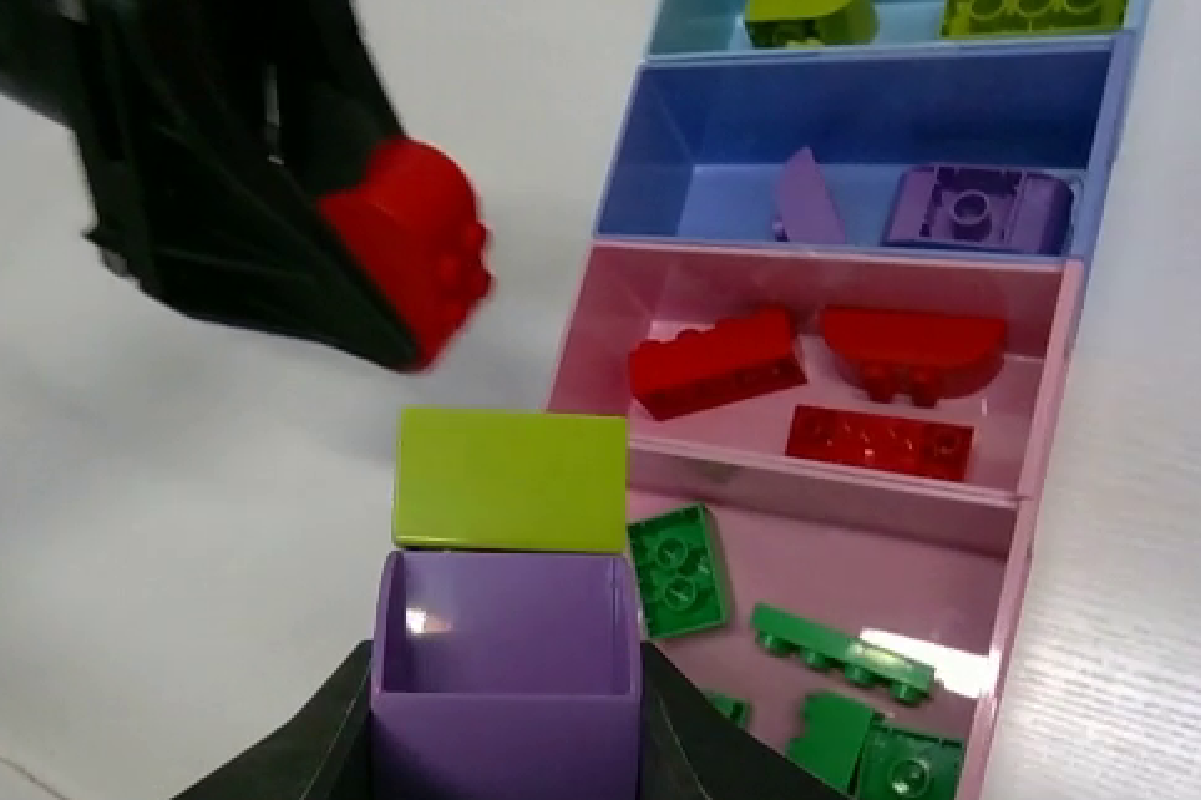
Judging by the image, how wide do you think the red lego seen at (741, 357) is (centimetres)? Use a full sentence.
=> To grasp the red lego seen at (741, 357), the gripper must open about 3.2 centimetres.
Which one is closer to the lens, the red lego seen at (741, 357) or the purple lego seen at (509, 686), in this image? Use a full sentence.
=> Between the red lego seen at (741, 357) and the purple lego seen at (509, 686), the one that comes first in depth is the purple lego.
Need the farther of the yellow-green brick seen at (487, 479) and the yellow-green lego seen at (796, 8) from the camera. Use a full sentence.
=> Given the yellow-green brick seen at (487, 479) and the yellow-green lego seen at (796, 8), the farther one from the lens is the yellow-green lego.
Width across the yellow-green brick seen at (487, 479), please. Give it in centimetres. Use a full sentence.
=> The yellow-green brick seen at (487, 479) is approximately 1.9 centimetres in width.
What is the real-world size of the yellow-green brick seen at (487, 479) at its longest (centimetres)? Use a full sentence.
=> Measured end to end, the yellow-green brick seen at (487, 479) is approximately 3.1 centimetres.
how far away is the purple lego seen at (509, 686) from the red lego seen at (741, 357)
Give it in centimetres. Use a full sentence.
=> In the real scene, the red lego seen at (741, 357) and the purple lego seen at (509, 686) are separated by 27.3 centimetres, point to point.
